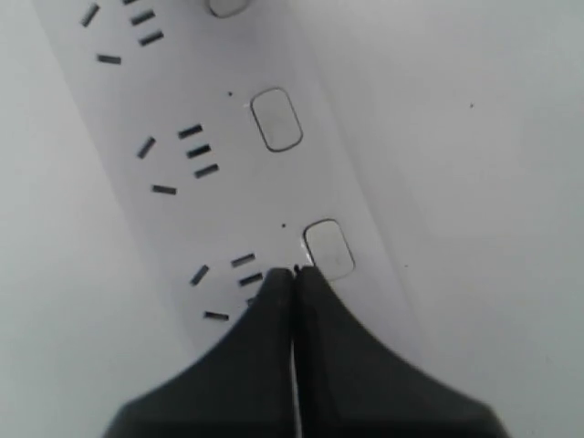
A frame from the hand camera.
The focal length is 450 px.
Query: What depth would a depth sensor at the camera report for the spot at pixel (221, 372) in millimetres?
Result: around 68 millimetres
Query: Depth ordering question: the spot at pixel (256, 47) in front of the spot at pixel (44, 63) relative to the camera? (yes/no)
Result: yes
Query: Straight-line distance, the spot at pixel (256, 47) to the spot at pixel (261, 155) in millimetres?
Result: around 33 millimetres
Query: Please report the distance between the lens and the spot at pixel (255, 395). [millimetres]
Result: around 60 millimetres
